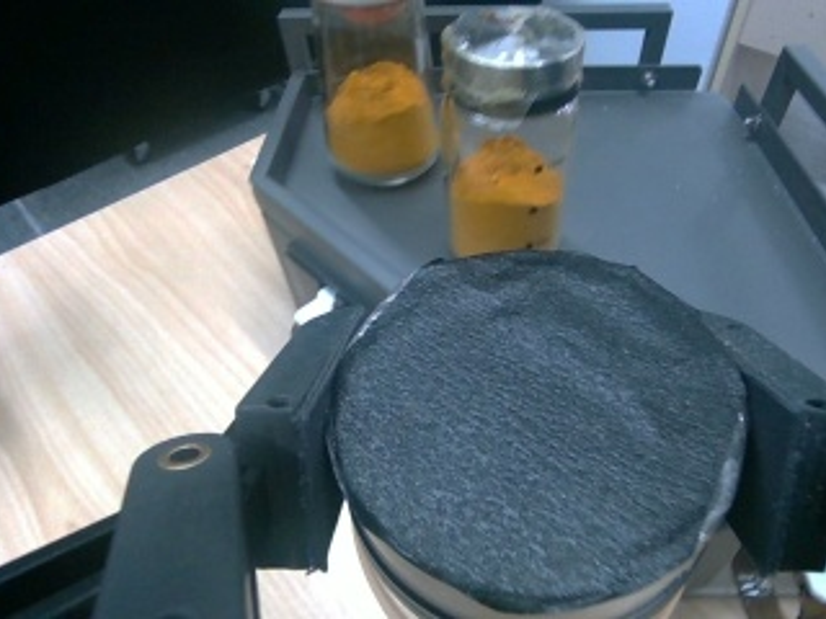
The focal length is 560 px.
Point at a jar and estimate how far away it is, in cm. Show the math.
Location: (380, 114)
Edge pixels: (327, 95), (424, 86)
Apparent size = √((424 − 327)² + (95 − 86)²) = 97 px
Real size ≈ 5.1 cm
Depth = focal length × real size / apparent size = 560 × 5.1 / 97 = 29.4 cm
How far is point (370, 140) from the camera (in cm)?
30.0
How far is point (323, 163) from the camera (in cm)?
34.9
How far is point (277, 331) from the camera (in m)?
0.428
